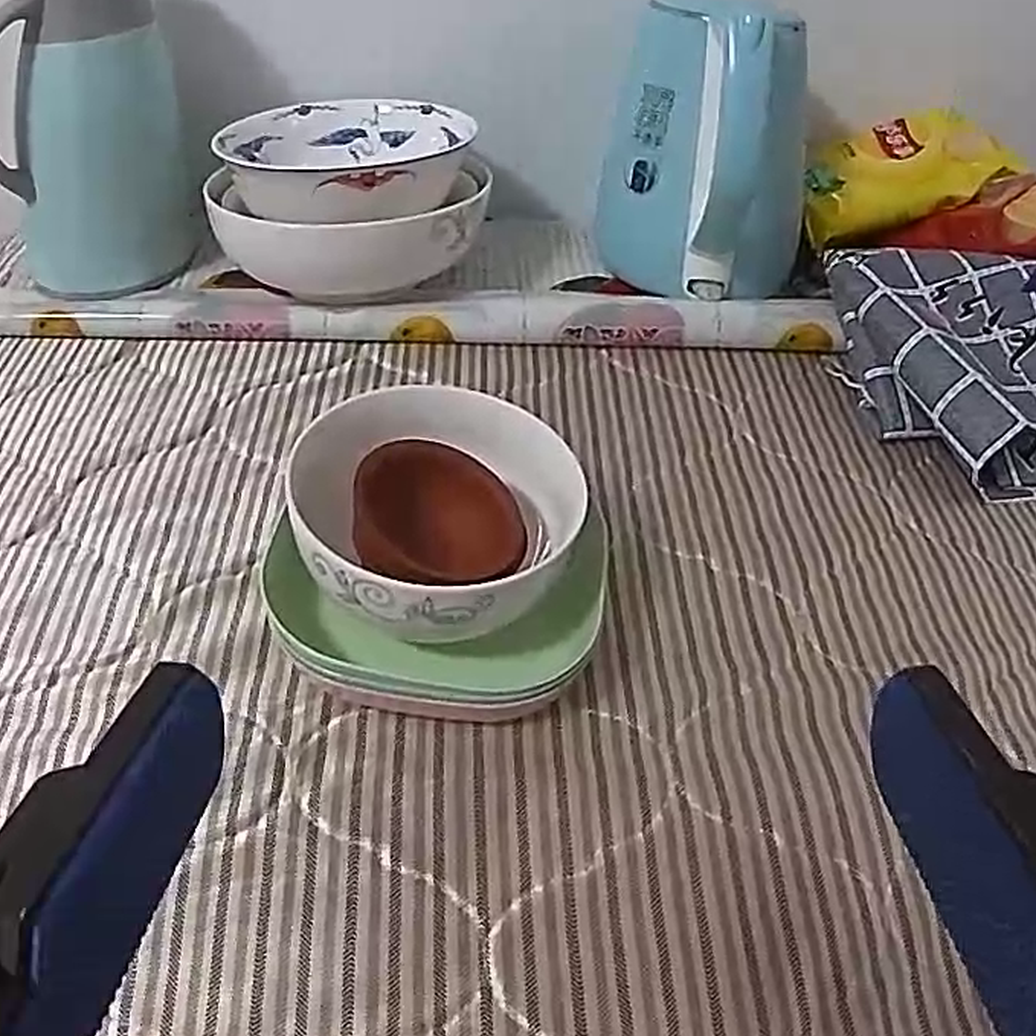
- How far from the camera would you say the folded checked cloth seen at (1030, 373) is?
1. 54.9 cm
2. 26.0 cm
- 1.
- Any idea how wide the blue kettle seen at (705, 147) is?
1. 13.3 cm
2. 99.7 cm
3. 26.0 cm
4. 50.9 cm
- 1.
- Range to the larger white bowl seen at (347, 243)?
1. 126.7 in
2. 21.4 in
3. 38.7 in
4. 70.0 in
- 2.
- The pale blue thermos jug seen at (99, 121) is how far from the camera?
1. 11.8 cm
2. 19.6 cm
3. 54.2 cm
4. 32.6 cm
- 3.
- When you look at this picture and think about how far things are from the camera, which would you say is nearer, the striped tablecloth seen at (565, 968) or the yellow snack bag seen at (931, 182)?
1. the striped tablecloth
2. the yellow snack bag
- 1.
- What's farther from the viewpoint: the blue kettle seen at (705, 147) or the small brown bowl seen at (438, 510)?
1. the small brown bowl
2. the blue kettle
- 2.
